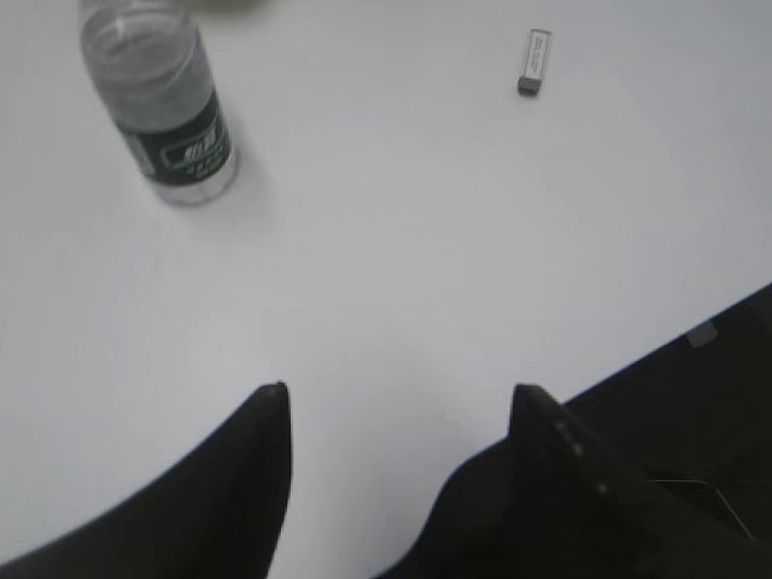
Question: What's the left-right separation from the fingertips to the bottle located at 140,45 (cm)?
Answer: 11.8 cm left

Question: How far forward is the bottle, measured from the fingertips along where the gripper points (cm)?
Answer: 19.7 cm

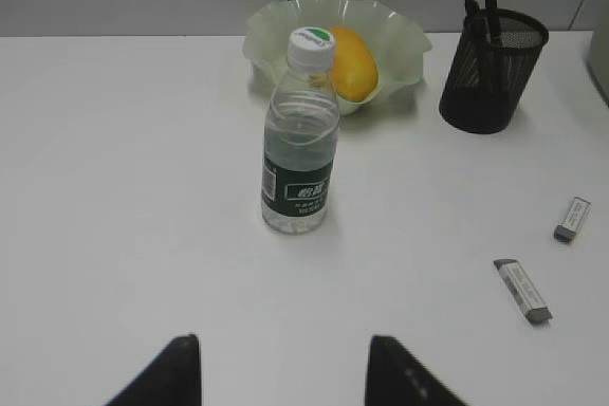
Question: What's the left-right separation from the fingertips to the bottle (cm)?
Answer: 1.9 cm right

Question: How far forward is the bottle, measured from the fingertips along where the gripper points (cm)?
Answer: 28.4 cm

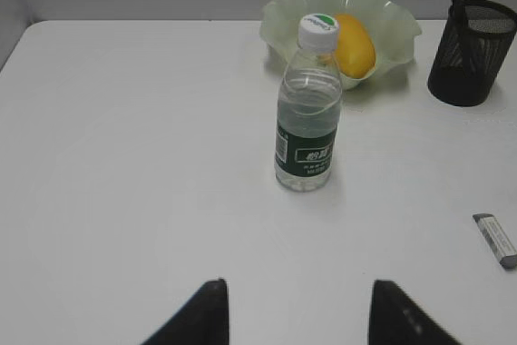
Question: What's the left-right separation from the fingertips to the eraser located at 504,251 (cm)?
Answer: 19.4 cm right

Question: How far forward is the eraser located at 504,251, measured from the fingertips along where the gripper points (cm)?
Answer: 26.8 cm

